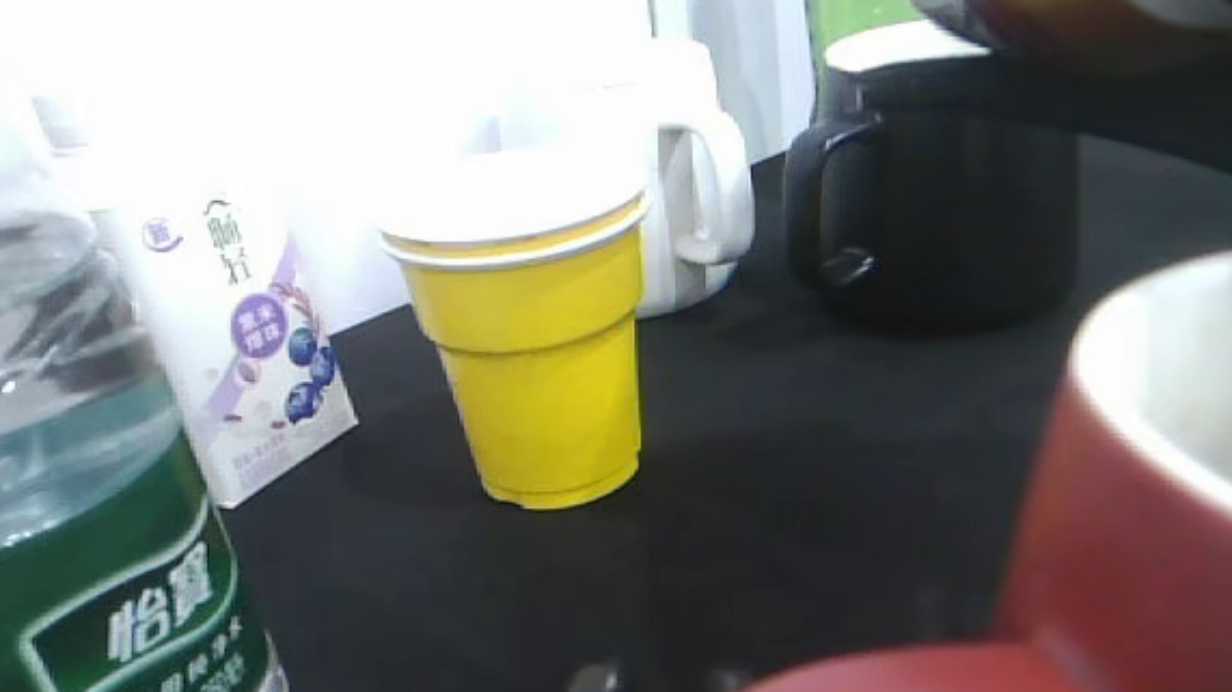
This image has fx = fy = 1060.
If the wrist camera rolled 180 degrees about its lens axis, on which side of the black mug would the cup appear, left or right? Answer: right
Suppose the frame were flipped horizontally; would the black mug then be leftward of the cup? Answer: yes
